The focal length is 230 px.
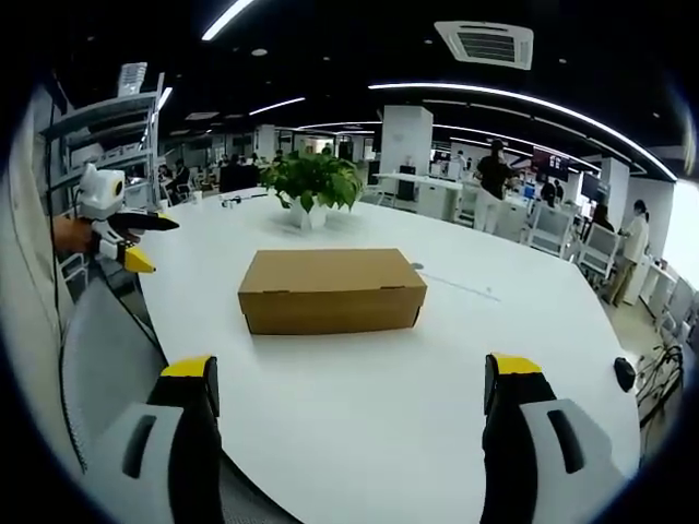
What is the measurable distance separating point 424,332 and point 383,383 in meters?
0.14

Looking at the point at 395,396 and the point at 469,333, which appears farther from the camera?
the point at 469,333

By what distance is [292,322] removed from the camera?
0.35 meters

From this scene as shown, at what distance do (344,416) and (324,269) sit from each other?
0.24 m

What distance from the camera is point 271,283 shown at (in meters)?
0.34

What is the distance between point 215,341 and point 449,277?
55.5 cm

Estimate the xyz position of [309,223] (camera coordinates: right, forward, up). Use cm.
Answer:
(-15.5, 85.5, 13.2)

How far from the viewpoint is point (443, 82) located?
2908 millimetres

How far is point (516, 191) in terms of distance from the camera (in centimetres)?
434.5

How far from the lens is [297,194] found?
76.8 centimetres

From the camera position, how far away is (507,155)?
4.87 meters

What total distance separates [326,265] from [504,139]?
6.81m

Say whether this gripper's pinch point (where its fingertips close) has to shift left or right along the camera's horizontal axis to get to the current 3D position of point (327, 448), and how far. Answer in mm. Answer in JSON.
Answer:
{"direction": "left", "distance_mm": 38}

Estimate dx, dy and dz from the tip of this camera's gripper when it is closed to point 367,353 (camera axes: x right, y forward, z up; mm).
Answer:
(15, 212, -94)

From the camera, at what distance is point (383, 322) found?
0.38 meters

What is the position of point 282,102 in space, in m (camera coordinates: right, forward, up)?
(-1.720, 4.644, 3.922)

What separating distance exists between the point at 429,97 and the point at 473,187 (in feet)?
10.27

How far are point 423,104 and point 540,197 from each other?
4068 mm

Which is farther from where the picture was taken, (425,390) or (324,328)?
(324,328)

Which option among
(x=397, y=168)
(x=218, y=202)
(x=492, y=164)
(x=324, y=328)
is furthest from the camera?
(x=397, y=168)

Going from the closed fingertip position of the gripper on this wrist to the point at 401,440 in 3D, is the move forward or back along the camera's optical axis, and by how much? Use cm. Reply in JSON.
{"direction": "forward", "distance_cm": 7.8}

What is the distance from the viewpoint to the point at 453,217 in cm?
323.5

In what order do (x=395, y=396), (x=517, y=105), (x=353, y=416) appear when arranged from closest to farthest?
(x=353, y=416)
(x=395, y=396)
(x=517, y=105)

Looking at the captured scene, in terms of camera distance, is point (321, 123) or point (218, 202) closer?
point (218, 202)

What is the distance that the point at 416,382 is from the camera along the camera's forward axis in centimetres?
28.7

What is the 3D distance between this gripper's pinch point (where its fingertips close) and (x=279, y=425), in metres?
0.20

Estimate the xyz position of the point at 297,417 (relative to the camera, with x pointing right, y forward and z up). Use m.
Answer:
(-0.066, 0.230, -0.198)
